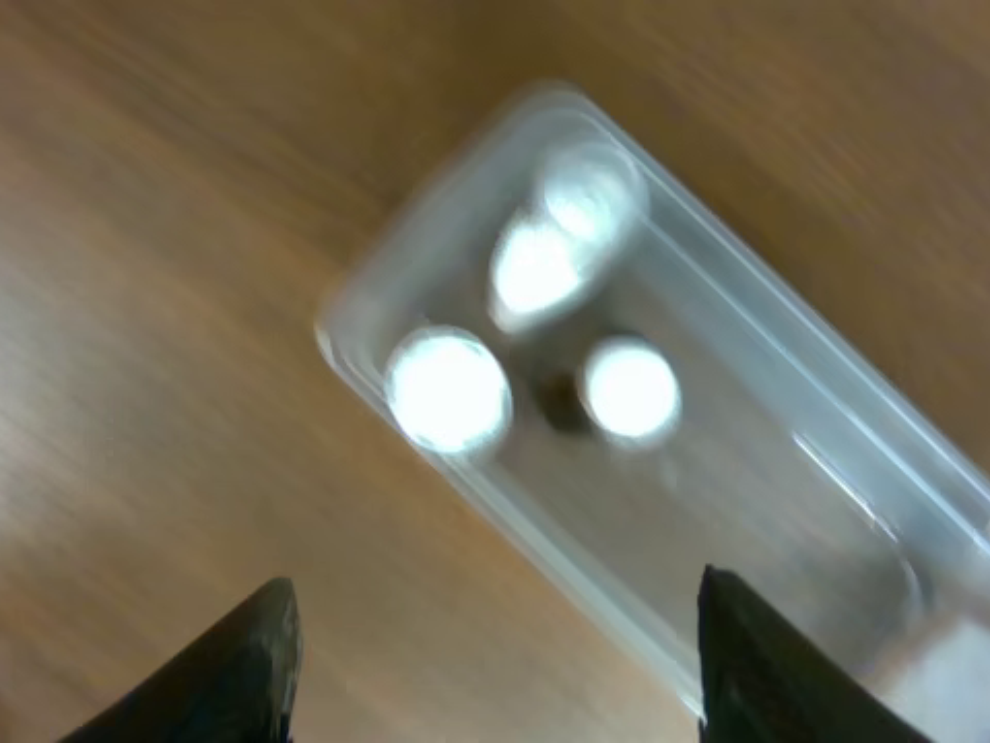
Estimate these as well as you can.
If this photo were flipped left to right, which half would the part of the container at x=805, y=488 appear in, right or left?

Left.

After turning this image 90 degrees to the left, is the container at x=805, y=488 in the bottom or top half?

Top.

